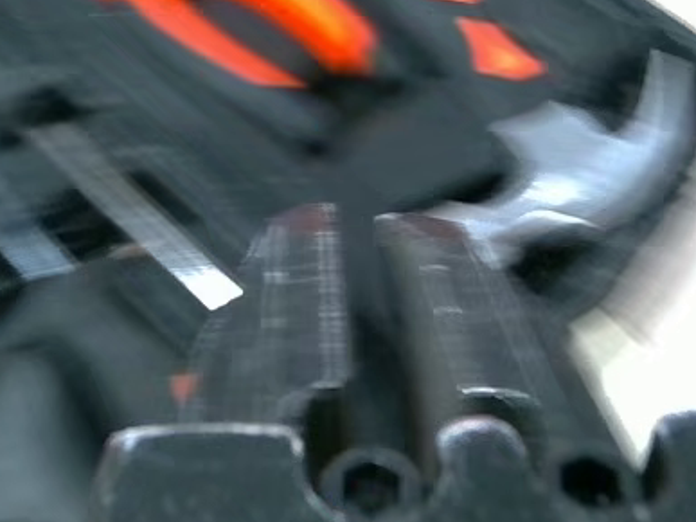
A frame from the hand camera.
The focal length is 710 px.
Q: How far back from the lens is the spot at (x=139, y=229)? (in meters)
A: Maybe 0.170 m.
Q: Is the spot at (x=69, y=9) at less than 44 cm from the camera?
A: yes
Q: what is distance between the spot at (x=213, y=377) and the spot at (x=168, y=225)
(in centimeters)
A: Roughly 10.9 cm.
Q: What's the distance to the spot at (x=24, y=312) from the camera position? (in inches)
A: It's roughly 6.4 in from the lens.
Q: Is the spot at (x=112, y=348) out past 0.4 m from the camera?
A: no
